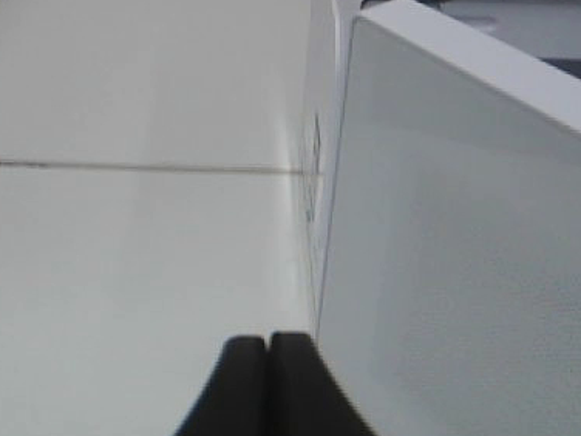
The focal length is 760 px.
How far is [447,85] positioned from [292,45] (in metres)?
0.58

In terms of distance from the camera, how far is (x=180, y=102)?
0.75 metres

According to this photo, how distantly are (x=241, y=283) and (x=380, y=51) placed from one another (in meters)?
0.28

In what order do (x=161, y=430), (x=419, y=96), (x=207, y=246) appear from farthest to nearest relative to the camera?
(x=207, y=246), (x=161, y=430), (x=419, y=96)

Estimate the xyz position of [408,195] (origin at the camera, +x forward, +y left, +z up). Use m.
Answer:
(0.340, -0.052, 0.010)

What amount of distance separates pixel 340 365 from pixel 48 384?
184mm

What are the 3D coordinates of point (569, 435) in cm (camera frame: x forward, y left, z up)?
(31.3, -11.2, -8.7)

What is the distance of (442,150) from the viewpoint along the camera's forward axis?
1.015ft

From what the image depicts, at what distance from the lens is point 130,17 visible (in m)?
0.89

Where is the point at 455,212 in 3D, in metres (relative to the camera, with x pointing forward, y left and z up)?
(0.320, -0.069, 0.002)

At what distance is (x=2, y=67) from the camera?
2.581 feet

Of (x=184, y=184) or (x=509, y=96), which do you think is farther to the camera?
(x=184, y=184)

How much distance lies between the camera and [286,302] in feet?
1.77

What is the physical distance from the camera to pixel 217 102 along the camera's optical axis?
750 mm

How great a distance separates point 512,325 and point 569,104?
0.327ft

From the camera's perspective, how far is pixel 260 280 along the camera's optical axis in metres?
0.56

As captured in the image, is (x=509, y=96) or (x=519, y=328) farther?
(x=519, y=328)

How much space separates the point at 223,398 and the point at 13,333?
1.485 feet

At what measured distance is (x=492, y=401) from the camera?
1.129ft

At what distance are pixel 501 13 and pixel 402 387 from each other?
0.633 feet

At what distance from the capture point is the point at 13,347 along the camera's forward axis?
0.50 meters

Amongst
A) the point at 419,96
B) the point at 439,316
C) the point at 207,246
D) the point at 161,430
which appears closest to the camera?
the point at 419,96

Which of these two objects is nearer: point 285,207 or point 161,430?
point 161,430
